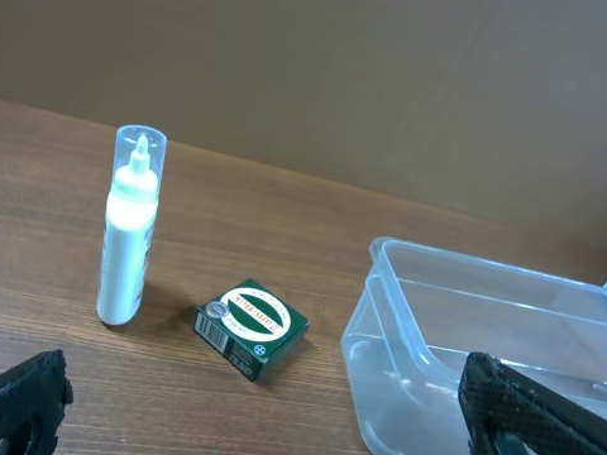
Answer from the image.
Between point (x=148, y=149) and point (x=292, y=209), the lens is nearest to point (x=148, y=149).
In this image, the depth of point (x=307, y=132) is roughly 23.5 inches.
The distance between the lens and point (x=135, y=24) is 19.4 inches.
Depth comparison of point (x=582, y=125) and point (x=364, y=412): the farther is point (x=582, y=125).
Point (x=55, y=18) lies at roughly 18.8 inches from the camera.
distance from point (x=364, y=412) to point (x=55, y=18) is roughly 21.9 inches
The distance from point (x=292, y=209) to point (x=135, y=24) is 11.9 inches.
